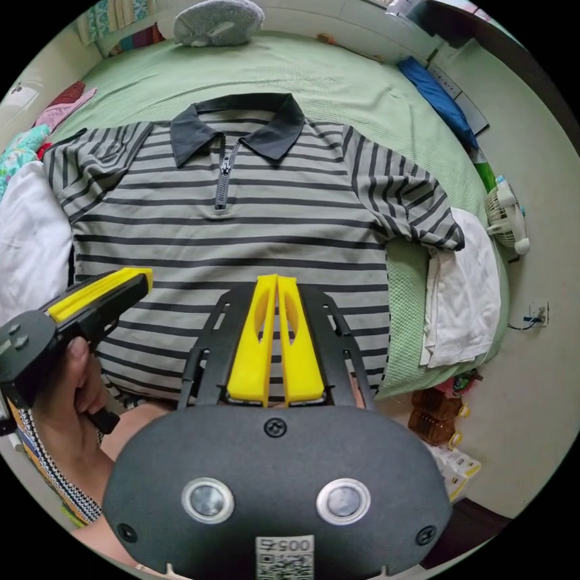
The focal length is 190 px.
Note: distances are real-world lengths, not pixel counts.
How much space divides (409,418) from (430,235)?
110.1 centimetres

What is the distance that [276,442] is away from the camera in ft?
0.137

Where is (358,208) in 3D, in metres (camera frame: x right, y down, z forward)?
(0.111, -0.131, 0.274)

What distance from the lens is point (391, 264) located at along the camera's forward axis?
0.292 meters

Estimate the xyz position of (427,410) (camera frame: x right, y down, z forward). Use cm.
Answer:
(72.6, 62.9, 70.4)

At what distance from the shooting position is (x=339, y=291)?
0.885 feet

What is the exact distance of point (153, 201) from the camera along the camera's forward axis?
0.781 feet

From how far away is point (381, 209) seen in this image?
0.280 metres

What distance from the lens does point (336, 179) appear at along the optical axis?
10.98 inches

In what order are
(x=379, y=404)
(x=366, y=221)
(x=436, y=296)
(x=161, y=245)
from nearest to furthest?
1. (x=161, y=245)
2. (x=366, y=221)
3. (x=436, y=296)
4. (x=379, y=404)

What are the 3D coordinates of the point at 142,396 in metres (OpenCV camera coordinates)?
(-0.273, 0.203, 0.250)

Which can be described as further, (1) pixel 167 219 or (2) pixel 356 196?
(2) pixel 356 196

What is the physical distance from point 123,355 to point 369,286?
41.0 cm

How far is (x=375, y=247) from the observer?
28.0cm

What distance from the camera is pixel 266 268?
0.260m

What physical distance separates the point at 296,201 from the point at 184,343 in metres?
0.270

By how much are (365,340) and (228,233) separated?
0.262 meters

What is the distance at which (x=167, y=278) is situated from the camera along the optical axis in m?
0.241

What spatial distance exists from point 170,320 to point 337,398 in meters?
0.260

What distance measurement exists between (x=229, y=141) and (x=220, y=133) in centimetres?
2.8

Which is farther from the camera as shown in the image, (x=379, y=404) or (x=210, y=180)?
(x=379, y=404)

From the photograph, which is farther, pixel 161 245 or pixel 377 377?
pixel 377 377

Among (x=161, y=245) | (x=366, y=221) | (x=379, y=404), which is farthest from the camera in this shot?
(x=379, y=404)
